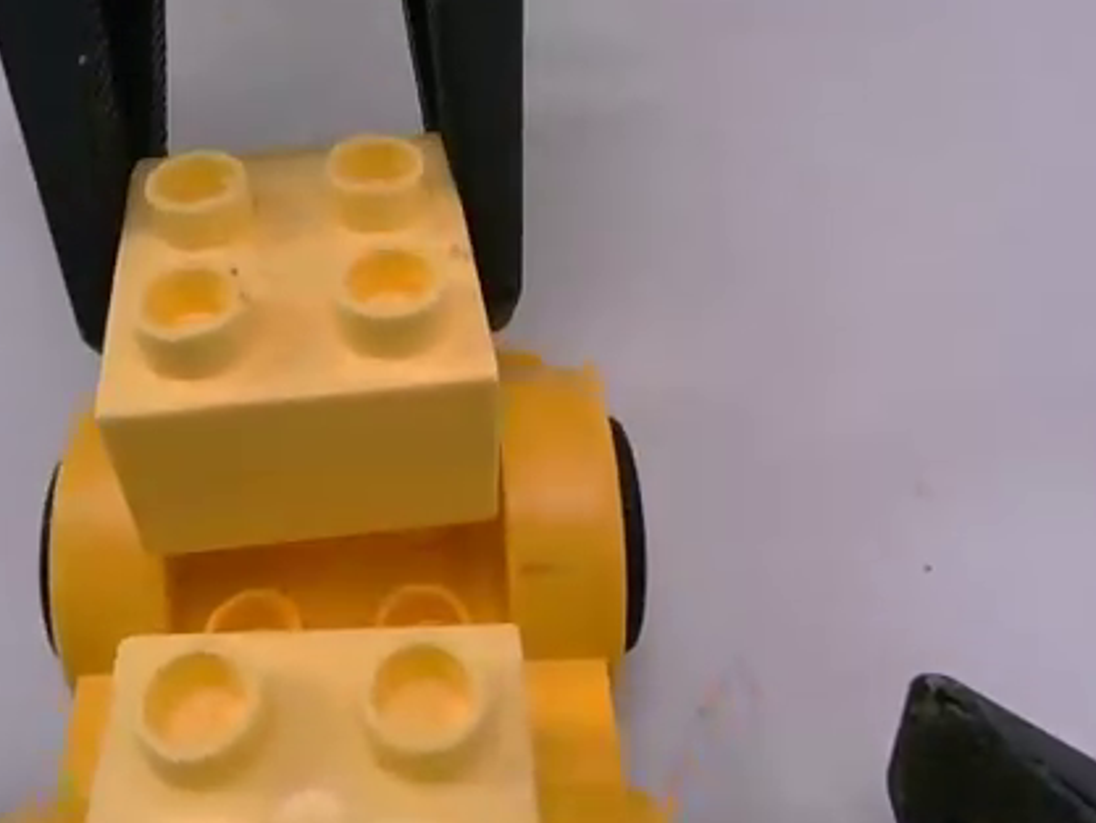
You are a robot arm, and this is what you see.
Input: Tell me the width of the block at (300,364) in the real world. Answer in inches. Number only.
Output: 1.3
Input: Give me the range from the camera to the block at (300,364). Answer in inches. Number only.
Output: 3.4
